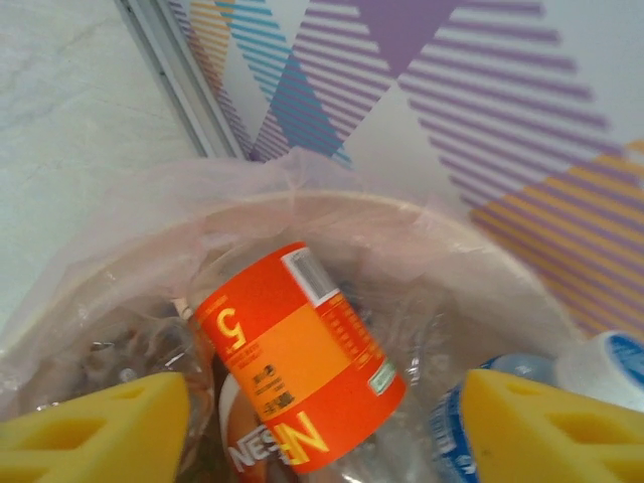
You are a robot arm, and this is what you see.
<question>How far is the orange label at x=302, y=351 from where the fingertips are? No need to be exact.</question>
<answer>About 5 centimetres.</answer>
<question>How far is the large round pinkish-white translucent bin at x=331, y=201 from where the fingertips are? No need to be exact.</question>
<answer>About 8 centimetres.</answer>
